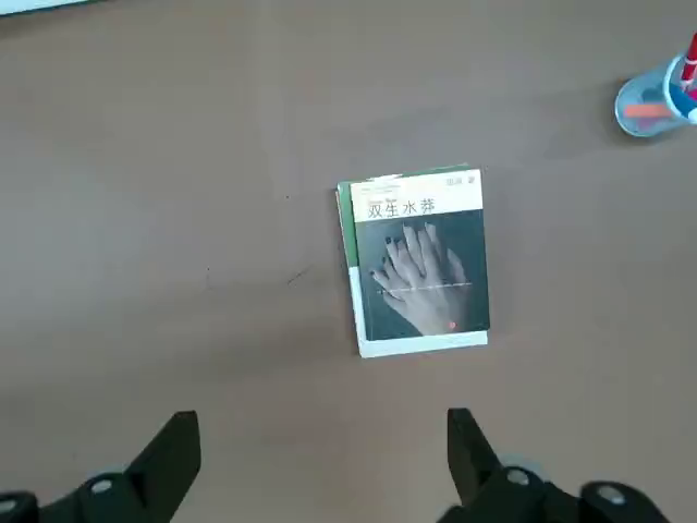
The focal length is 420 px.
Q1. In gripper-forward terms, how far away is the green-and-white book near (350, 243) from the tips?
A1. approx. 41.7 centimetres

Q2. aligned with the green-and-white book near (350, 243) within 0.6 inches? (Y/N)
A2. N

